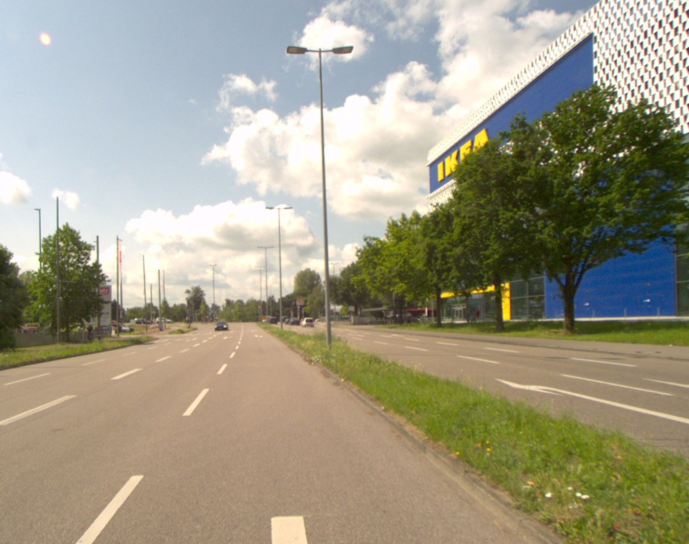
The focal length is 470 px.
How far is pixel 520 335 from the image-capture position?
33.7 m

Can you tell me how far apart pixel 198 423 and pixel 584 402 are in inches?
258

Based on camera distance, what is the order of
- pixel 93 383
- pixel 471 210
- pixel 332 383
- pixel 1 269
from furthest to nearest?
pixel 471 210
pixel 1 269
pixel 93 383
pixel 332 383

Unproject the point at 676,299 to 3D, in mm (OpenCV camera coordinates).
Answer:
(27481, 2726, 46305)

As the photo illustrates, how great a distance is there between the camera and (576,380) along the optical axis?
1216 cm

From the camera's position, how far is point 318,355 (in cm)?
1618

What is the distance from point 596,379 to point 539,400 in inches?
159

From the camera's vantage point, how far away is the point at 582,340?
28.0m

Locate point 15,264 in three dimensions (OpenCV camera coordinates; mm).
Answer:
(-19273, -554, 25025)

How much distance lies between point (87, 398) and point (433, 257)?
34472 mm

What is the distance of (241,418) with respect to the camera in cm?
762

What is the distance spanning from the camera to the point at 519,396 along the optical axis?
9.47 m

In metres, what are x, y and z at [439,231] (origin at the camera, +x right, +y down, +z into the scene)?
(7.57, -3.23, 43.03)

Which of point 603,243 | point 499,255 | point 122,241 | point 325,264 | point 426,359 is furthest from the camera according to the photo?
point 122,241

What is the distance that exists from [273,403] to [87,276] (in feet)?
112

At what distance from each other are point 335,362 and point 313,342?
5540 mm

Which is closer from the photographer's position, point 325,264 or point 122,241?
point 325,264

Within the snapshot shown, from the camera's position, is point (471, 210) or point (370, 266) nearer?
point (471, 210)

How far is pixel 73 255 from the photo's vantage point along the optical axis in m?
37.9

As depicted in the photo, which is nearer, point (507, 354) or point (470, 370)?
point (470, 370)

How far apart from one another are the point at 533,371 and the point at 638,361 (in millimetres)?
6854

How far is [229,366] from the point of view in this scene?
16.0 metres

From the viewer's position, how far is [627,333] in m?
27.3
